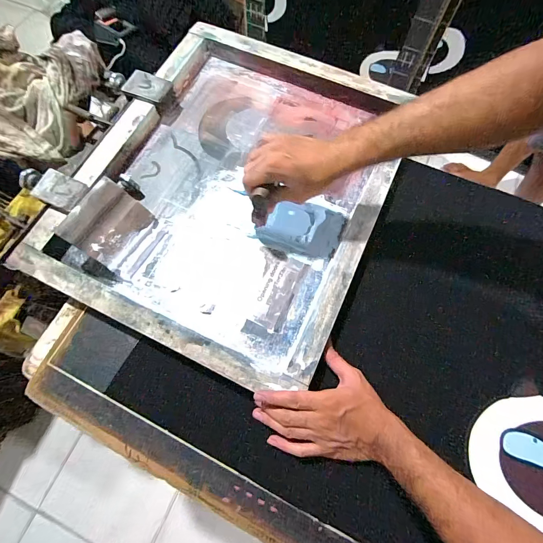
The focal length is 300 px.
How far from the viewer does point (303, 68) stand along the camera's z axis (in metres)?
0.566

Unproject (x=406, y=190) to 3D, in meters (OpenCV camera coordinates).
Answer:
(0.248, -0.150, 0.557)

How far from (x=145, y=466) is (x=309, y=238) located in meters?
0.388

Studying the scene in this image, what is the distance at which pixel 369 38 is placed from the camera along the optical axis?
1.186m

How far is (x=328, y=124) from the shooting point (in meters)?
0.566

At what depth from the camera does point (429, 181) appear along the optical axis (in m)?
0.549

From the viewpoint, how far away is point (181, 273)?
1.539 ft

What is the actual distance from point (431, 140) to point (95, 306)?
47.3 cm

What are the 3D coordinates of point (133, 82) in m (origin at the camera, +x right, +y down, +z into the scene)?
(-0.244, -0.336, 0.537)

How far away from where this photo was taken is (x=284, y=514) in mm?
372

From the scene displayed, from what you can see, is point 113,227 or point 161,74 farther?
point 161,74

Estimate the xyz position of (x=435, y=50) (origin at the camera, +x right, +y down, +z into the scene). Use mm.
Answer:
(635, -854, 1172)

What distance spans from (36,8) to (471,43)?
2.303m

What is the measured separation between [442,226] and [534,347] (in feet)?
0.781

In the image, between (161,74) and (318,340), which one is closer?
(318,340)

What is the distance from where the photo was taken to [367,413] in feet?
1.183

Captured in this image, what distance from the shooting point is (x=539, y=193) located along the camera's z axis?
111.9 cm

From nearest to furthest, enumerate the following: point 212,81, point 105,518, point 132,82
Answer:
point 132,82, point 212,81, point 105,518

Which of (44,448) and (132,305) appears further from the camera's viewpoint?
(44,448)

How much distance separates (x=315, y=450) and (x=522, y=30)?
1559mm

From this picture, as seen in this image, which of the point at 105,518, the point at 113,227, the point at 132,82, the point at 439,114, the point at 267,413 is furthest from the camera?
the point at 105,518

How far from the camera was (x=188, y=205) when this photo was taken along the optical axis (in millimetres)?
512

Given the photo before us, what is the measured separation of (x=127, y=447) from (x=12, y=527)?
1.087 m
